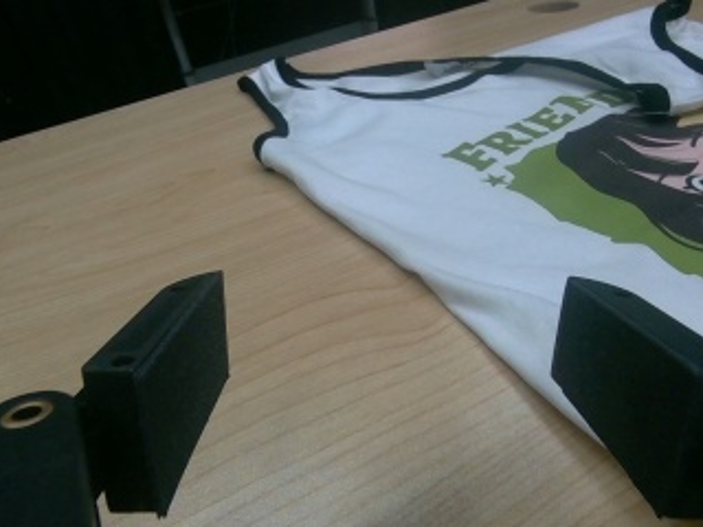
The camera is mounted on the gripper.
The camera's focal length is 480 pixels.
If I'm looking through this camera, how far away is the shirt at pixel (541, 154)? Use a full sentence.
The z-distance from the camera to the shirt at pixel (541, 154) is 249 millimetres.
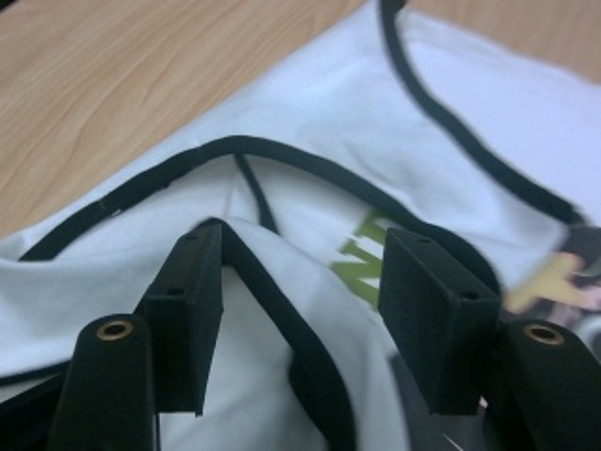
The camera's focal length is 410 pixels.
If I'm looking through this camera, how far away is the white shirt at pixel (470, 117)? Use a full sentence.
The z-distance from the camera to the white shirt at pixel (470, 117) is 204 millimetres.
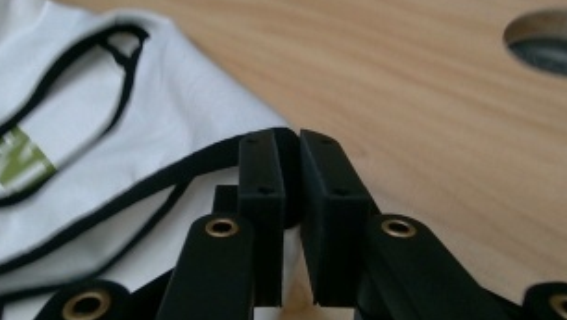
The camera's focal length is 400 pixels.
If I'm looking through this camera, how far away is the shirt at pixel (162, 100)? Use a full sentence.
The z-distance from the camera to the shirt at pixel (162, 100) is 188 millimetres.
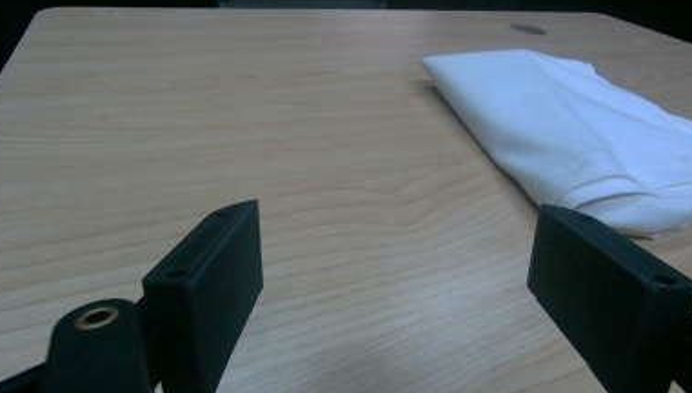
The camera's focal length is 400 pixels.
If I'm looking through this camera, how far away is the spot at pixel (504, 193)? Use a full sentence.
The z-distance from the camera to the spot at pixel (504, 193) is 217 millimetres.
